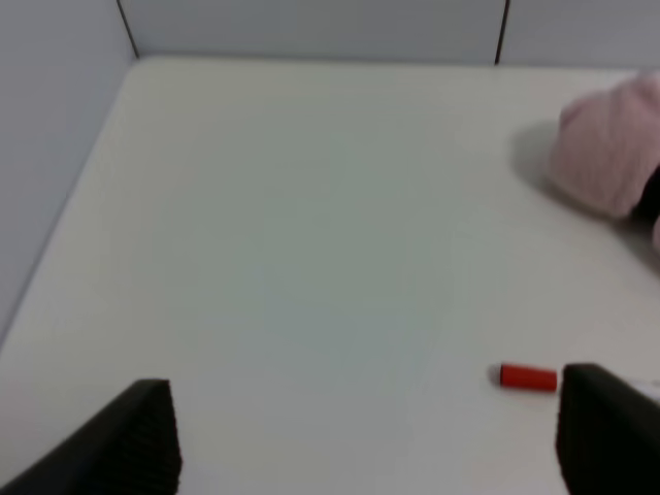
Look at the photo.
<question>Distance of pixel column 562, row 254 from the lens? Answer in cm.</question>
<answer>roughly 52.8cm</answer>
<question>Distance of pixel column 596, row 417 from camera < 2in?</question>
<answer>no</answer>
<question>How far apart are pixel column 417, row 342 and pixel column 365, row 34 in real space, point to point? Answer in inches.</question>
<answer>roughly 13.4in</answer>
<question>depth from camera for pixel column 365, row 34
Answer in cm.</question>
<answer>roughly 64.8cm</answer>
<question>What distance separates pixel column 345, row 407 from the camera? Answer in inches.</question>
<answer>roughly 17.5in</answer>
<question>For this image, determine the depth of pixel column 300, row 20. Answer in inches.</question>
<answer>roughly 25.2in</answer>
